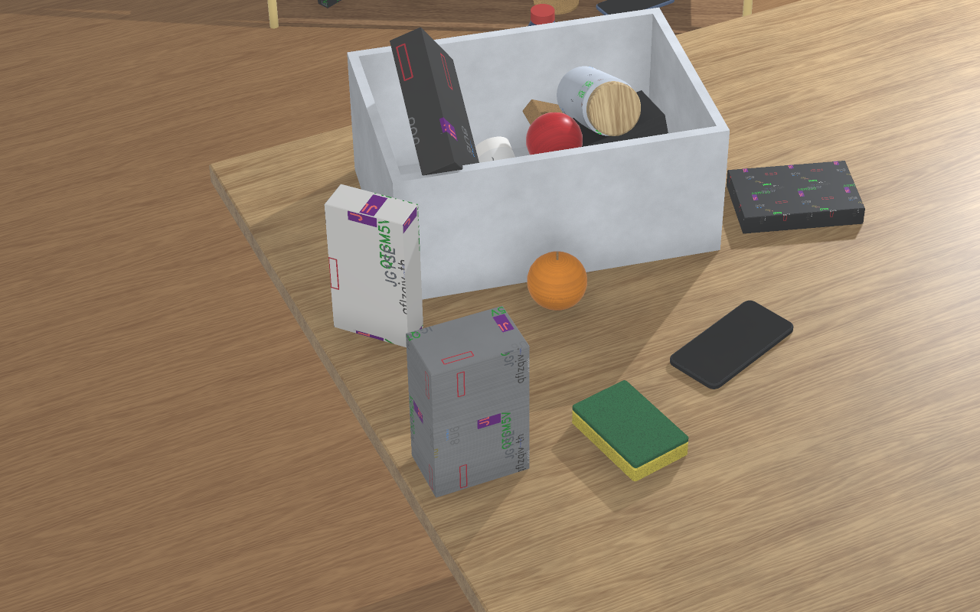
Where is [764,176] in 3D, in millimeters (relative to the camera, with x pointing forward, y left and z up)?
(2453, -327, 154)

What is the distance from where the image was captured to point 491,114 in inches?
98.22

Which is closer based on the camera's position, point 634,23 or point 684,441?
point 684,441

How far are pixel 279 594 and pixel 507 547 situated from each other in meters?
0.847

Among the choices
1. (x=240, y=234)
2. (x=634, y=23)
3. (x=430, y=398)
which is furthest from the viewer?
(x=240, y=234)

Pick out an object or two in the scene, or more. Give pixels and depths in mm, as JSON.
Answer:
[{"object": "sponge", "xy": [629, 430], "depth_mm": 2123}]

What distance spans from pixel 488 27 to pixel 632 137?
1.583 m

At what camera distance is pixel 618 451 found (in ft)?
6.900

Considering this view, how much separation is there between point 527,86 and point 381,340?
1.324 feet

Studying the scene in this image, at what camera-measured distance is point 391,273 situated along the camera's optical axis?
2.200m

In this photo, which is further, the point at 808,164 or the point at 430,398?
the point at 808,164

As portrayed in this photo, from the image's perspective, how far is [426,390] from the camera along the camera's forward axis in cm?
201.1

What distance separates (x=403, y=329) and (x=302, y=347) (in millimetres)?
970

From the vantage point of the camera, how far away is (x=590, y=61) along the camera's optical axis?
2.480 meters

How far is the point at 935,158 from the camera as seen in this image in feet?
8.256

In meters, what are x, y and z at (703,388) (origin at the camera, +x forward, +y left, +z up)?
(2.208, -0.229, -0.088)

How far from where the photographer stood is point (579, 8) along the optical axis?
12.831ft

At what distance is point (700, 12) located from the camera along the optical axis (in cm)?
389.4
